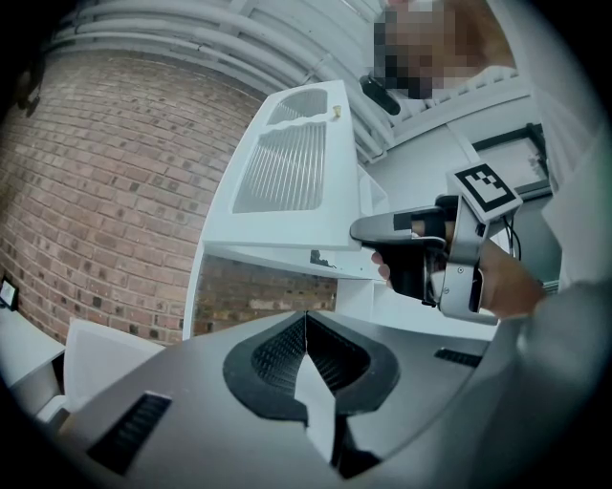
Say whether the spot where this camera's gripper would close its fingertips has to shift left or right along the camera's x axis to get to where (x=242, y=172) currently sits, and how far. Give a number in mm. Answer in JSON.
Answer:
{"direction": "left", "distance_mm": 169}

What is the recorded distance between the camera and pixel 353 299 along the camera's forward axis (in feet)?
2.339

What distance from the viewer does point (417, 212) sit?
0.123 meters

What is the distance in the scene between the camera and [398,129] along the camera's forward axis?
120.9cm

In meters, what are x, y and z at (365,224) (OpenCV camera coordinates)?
(0.072, -0.020, 0.163)

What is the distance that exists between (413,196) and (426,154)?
19.97 inches

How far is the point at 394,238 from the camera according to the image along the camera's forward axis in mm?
136

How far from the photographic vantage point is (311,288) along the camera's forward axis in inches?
32.17

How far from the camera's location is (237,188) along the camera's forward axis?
321mm

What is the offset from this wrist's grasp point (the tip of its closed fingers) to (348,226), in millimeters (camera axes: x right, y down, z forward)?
(50, -74, 79)

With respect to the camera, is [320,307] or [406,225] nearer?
[406,225]

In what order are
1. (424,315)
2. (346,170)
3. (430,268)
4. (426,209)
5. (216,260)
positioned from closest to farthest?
(426,209)
(430,268)
(346,170)
(216,260)
(424,315)

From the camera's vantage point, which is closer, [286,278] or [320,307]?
[286,278]

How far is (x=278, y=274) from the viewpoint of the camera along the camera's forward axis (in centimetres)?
70.6

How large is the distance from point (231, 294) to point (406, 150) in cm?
198.0

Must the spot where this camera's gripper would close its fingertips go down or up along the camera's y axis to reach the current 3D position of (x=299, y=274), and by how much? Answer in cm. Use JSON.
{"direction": "down", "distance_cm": 12.6}

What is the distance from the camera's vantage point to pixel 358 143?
124.0 cm

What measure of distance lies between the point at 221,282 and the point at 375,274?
27.77 inches

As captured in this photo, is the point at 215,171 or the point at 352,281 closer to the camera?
the point at 215,171

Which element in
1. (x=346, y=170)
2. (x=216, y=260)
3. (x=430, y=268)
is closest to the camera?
(x=430, y=268)

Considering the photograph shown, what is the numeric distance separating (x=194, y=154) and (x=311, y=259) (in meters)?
0.743

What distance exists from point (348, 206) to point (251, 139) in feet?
1.244

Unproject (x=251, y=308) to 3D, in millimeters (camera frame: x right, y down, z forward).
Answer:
(-242, 301, 592)

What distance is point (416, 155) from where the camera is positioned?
1122 mm

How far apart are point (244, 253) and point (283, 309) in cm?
48.3

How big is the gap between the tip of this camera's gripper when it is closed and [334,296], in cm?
89.1

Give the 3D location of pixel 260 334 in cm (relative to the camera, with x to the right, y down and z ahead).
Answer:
(-2.5, 5.2, 7.1)
